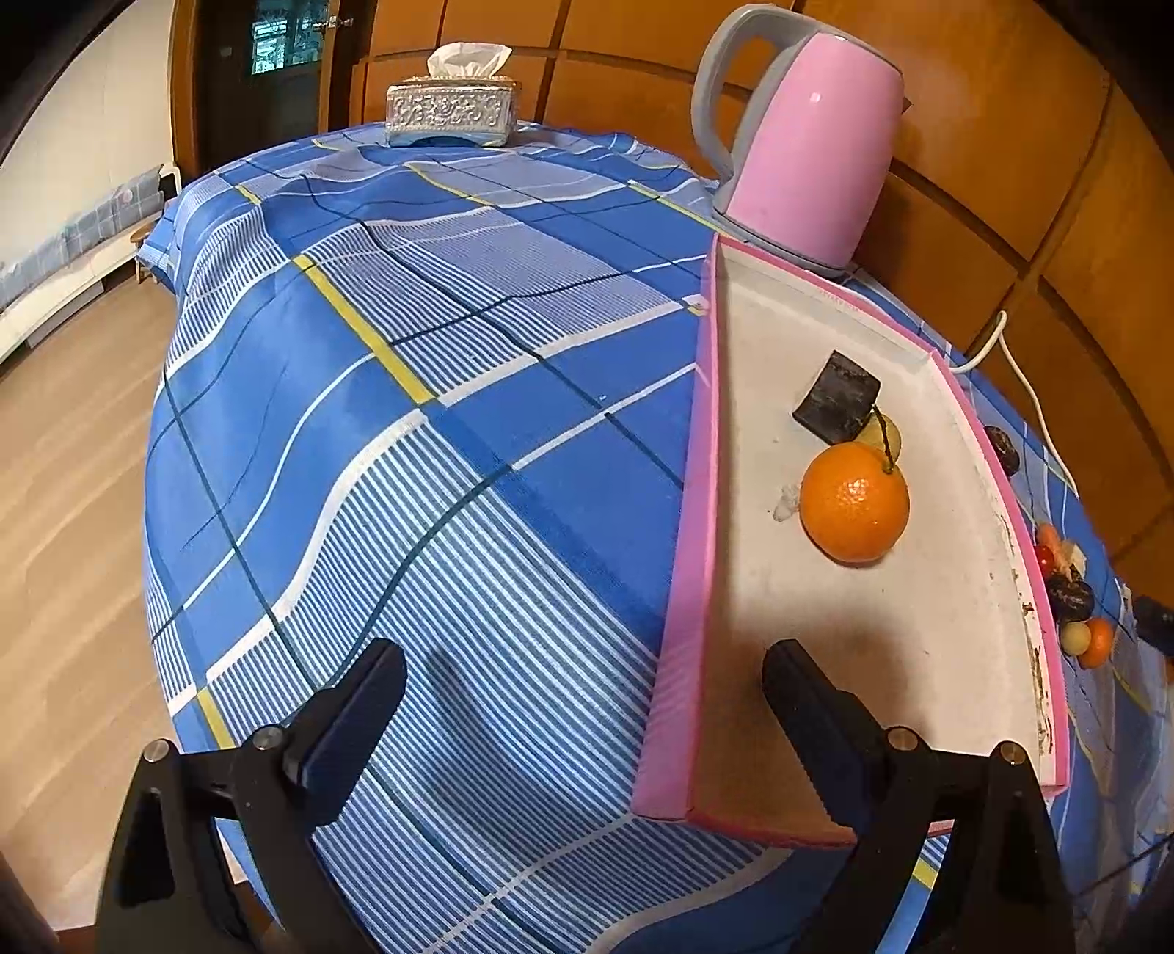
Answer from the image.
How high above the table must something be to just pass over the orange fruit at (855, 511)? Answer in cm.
Its top is 3.4 cm up.
